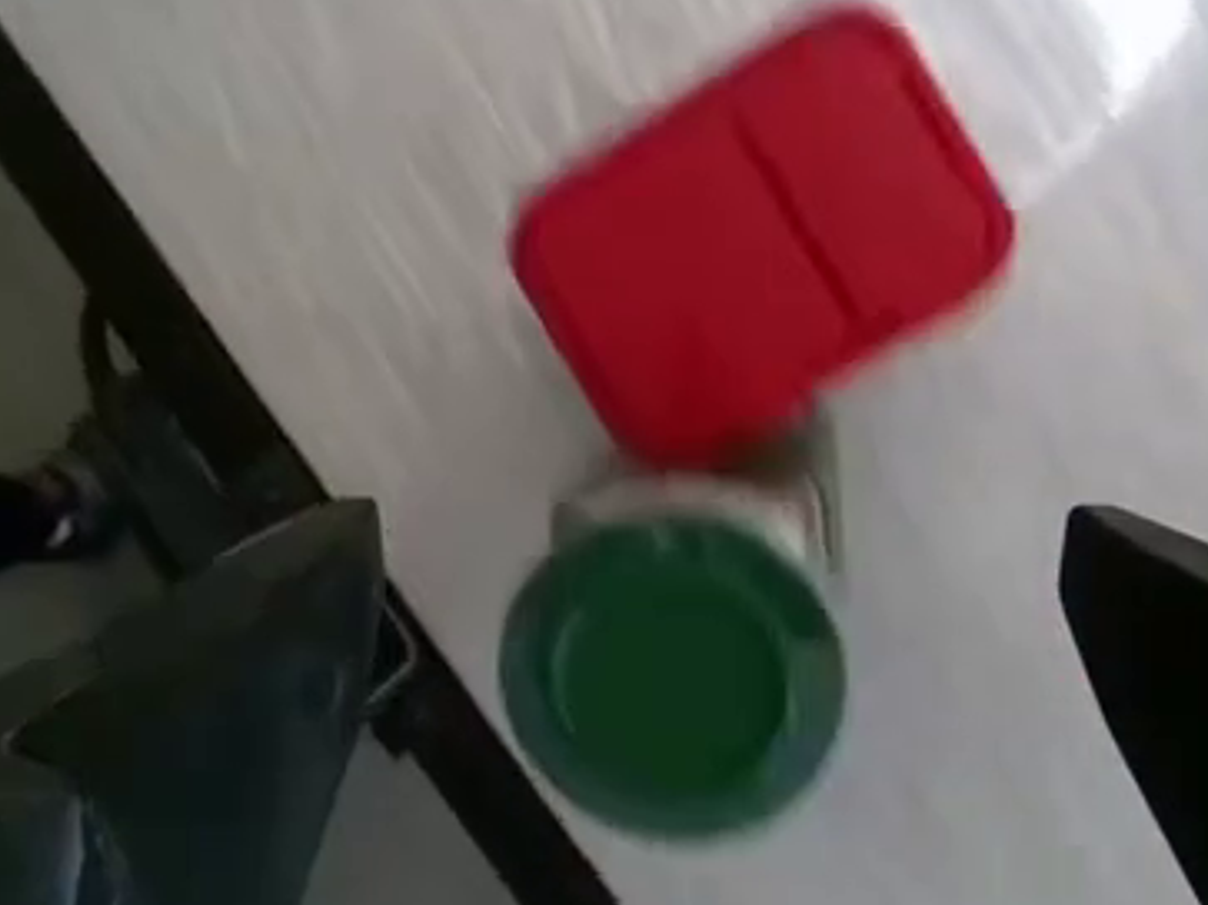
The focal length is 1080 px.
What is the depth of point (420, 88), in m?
0.25
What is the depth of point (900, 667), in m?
0.24
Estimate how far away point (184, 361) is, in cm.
27.6
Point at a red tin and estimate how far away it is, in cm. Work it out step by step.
Location: (763, 231)
Opposite edges: (569, 367), (957, 115)
Span in pixels = sqrt((957 - 569)^2 + (367 - 115)^2) = 463 px
True span ≈ 6.9 cm
Distance from the camera = focal length * true span / span in pixels = 1080 * 6.9 / 463 = 16.1 cm
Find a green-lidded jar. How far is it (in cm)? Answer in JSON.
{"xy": [667, 673], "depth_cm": 14.6}
